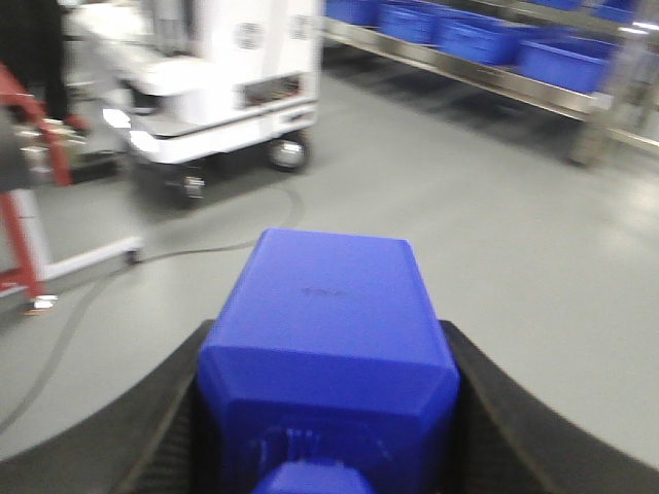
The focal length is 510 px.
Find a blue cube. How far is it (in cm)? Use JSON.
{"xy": [327, 298], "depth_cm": 11.1}
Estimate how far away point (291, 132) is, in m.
2.209
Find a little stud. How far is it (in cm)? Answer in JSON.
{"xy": [300, 479], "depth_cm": 7.8}
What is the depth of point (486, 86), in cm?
255.7
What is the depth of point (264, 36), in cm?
181.2
